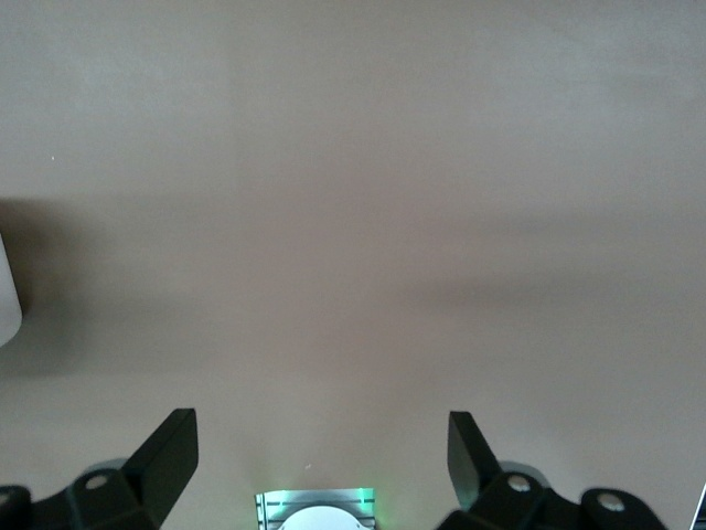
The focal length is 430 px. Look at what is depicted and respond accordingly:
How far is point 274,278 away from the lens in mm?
580

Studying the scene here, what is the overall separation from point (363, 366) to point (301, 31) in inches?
17.53

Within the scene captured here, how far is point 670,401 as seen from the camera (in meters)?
0.671

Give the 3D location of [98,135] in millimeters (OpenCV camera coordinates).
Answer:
(-312, -159, 513)

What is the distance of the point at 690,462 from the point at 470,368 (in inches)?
17.03

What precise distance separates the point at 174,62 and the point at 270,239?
235 mm

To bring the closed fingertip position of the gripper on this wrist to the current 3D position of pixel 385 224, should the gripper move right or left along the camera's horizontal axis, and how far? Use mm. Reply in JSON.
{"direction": "right", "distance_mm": 50}

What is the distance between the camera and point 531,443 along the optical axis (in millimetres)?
685

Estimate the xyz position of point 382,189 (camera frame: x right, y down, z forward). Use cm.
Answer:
(3.4, -9.9, 54.8)

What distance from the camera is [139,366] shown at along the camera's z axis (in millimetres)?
614

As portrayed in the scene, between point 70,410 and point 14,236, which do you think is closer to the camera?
point 14,236

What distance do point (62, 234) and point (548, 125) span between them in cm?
63.8

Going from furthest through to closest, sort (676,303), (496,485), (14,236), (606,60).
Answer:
1. (676,303)
2. (14,236)
3. (606,60)
4. (496,485)

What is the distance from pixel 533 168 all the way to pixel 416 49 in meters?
0.209

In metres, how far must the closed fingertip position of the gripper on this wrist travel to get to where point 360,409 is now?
0.513

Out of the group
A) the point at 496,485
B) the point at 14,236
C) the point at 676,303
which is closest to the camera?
the point at 496,485

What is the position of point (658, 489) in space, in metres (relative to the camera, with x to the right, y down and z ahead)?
(0.518, 0.382, 0.726)

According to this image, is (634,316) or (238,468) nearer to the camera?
(634,316)

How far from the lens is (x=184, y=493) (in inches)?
27.10

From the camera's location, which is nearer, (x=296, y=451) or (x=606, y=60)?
(x=606, y=60)

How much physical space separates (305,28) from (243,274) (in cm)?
31.2

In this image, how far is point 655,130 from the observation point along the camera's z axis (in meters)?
0.539

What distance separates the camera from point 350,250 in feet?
1.876

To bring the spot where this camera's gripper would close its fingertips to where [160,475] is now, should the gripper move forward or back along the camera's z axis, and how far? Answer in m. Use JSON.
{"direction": "back", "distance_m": 0.043}

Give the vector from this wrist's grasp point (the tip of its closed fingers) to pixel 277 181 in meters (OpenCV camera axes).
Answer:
(-0.088, -0.167, 0.375)

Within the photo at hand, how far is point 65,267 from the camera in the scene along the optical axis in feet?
1.847

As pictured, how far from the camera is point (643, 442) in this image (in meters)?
0.694
